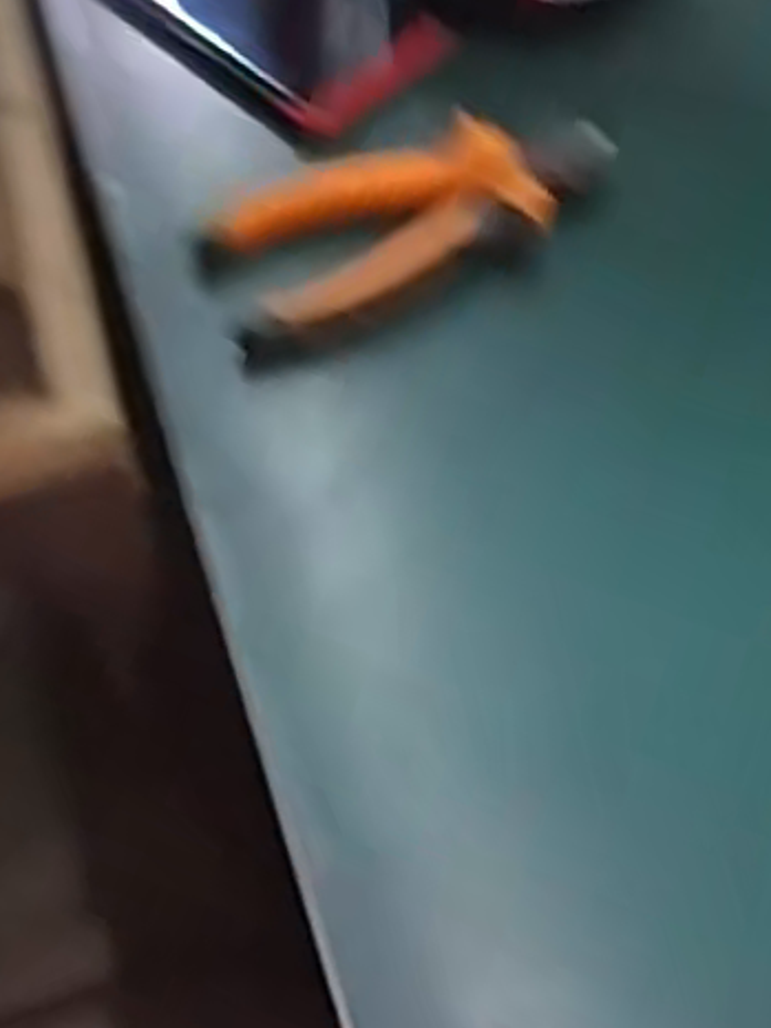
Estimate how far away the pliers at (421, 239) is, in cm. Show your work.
Edge pixels: (237, 325), (611, 164)
Actual size parallel to the image plane ≈ 14.1 cm
Size in pixels = √((611 − 237)² + (325 − 164)²) = 407 px
Focal length ≈ 1320 px
Depth = focal length × actual size ÷ size in pixels = 1320 × 14.1 ÷ 407 = 45.7 cm
